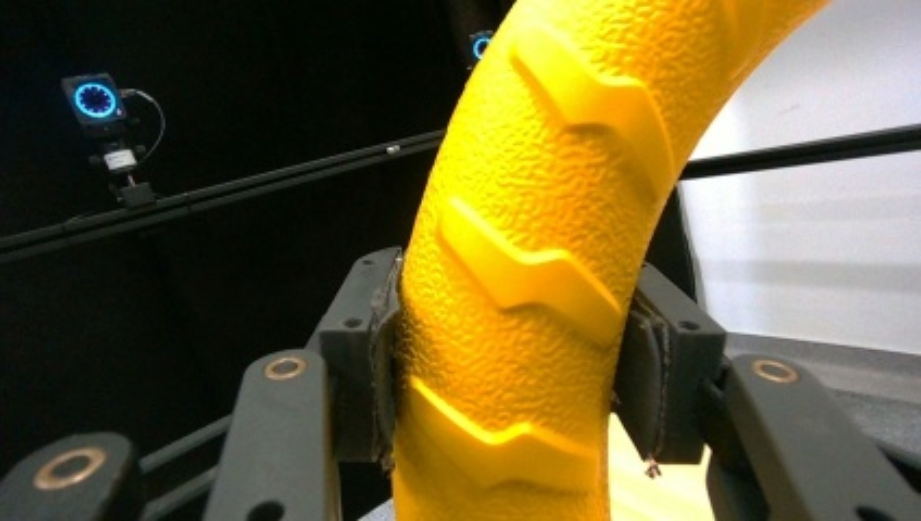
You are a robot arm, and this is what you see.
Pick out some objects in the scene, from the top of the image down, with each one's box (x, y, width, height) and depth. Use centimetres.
1. black curtain: [0, 0, 467, 519], 91.7 cm
2. motion capture camera: [469, 30, 24, 35], 123.9 cm
3. motion capture camera: [61, 74, 67, 65], 79.0 cm
4. black metal rail: [0, 124, 921, 141], 95.9 cm

